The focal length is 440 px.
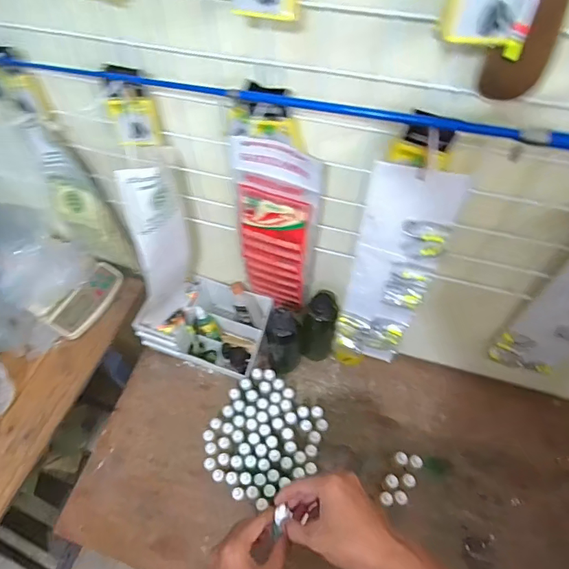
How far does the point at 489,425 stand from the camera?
810 mm

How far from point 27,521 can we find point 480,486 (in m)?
1.001

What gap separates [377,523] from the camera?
18.29 inches

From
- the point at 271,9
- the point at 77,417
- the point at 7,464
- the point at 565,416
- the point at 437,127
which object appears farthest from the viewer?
the point at 77,417

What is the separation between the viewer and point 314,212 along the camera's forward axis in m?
0.580

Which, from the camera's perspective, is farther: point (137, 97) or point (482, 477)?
point (482, 477)

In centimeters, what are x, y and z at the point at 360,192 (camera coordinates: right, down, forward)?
(9.2, -11.2, 54.9)

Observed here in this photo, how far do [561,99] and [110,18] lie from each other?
0.442m

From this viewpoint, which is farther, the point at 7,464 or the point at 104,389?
the point at 104,389

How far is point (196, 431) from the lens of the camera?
2.626ft

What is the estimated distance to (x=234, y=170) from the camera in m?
0.563

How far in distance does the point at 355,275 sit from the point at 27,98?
500mm

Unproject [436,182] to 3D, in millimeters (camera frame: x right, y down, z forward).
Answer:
(159, -107, 475)

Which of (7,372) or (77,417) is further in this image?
(77,417)

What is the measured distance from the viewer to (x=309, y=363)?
87.6 centimetres

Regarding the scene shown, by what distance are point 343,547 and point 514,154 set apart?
0.419 meters

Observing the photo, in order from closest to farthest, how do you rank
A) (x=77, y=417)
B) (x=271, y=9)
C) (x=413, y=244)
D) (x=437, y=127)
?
(x=271, y=9) → (x=437, y=127) → (x=413, y=244) → (x=77, y=417)

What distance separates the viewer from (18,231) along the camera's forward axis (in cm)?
86.5

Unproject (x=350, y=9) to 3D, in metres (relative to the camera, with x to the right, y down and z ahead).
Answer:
(0.057, -0.240, 0.390)

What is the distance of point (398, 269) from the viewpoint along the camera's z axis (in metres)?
0.584

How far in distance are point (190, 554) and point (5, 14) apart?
790 mm

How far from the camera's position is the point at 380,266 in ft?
1.956

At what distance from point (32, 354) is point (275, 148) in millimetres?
602
